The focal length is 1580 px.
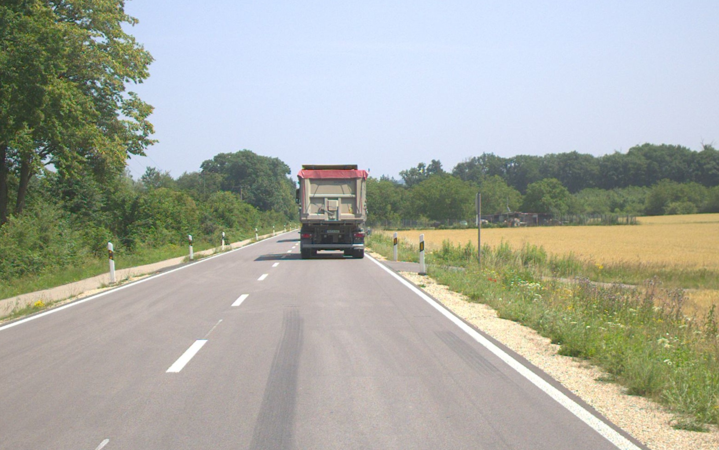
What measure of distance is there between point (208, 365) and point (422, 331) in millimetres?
5646

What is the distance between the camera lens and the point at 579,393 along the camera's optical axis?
14.2 meters

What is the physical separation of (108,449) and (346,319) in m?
13.7

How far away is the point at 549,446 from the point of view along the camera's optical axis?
1074 centimetres

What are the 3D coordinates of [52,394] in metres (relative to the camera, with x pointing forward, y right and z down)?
(14.04, -2.73, 1.49)

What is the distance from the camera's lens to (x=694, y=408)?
40.1ft

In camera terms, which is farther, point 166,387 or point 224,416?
point 166,387

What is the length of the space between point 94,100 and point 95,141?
25.1 feet

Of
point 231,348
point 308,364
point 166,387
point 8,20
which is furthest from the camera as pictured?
point 8,20

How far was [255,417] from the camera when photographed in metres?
12.0

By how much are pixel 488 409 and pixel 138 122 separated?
216ft

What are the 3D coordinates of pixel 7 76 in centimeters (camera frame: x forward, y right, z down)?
(5330, -1186, -498)

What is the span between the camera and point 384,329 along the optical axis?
71.4 feet

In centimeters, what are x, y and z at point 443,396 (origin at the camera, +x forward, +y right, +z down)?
(1378, 73, 148)

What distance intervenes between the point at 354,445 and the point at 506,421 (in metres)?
1.79

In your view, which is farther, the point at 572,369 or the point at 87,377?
the point at 572,369

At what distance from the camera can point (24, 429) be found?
1169 cm

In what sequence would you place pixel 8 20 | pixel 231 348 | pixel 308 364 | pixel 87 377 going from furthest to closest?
pixel 8 20, pixel 231 348, pixel 308 364, pixel 87 377

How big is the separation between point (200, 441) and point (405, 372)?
5.22m

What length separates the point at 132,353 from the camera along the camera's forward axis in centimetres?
1812

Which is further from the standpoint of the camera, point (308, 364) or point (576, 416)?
point (308, 364)

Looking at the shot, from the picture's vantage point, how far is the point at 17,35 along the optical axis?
173 ft

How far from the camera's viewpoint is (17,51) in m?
54.7
